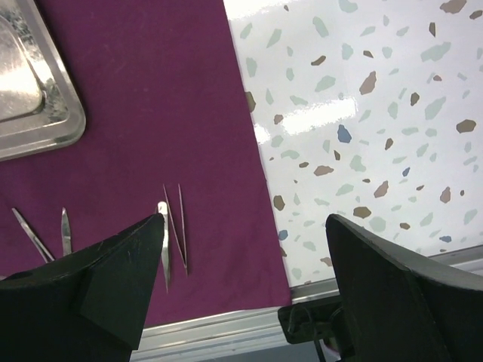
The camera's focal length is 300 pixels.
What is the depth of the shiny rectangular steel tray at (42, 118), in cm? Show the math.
Physical size ≈ 12.6 cm
Edge pixels: (42, 19), (42, 151)
Apparent size = 151 − 19 = 132 px
Distance from the camera = focal length × physical size / apparent size = 300 × 12.6 / 132 = 28.6 cm
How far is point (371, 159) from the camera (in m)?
0.317
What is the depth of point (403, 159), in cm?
31.7
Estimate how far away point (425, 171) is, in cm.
32.3
